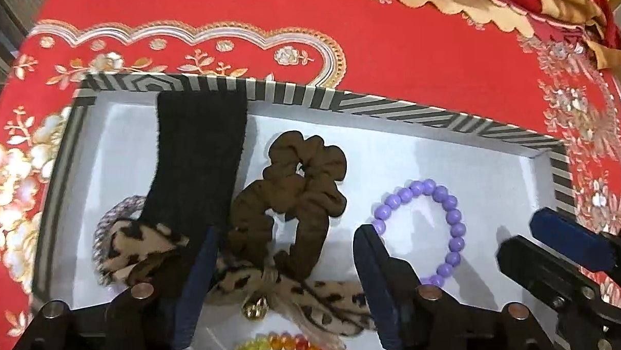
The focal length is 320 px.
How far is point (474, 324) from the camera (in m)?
0.065
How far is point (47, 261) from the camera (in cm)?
12.6
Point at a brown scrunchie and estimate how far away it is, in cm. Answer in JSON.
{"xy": [312, 199], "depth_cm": 15.0}
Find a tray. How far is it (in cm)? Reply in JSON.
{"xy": [502, 171], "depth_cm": 19.1}
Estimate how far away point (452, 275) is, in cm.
16.5
